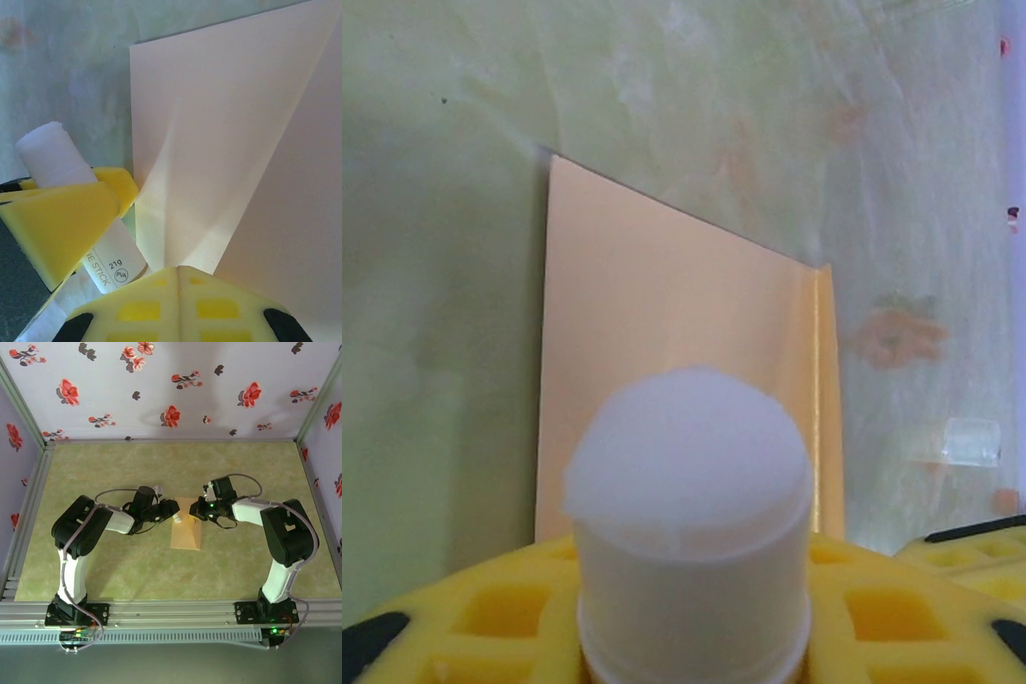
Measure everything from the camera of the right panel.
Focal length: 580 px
the glue stick @ <689, 489> or the spot at <522, 438> nearer to camera
Options: the glue stick @ <689, 489> | the spot at <522, 438>
the glue stick @ <689, 489>
the spot at <387, 410> or the spot at <670, 95> nearer to camera
Options: the spot at <387, 410> | the spot at <670, 95>
the spot at <387, 410>
the spot at <573, 328> or the spot at <1005, 347> nearer to camera
Options: the spot at <573, 328> | the spot at <1005, 347>
the spot at <573, 328>
the spot at <734, 79> or the spot at <348, 32> nearer to camera
Options: the spot at <348, 32> | the spot at <734, 79>
the spot at <348, 32>
How much distance lies between the spot at <1005, 347> and the glue stick @ <689, 489>, point to point?
Options: 118.1 centimetres | 556.7 centimetres | 54.4 centimetres | 256.4 centimetres
54.4 centimetres
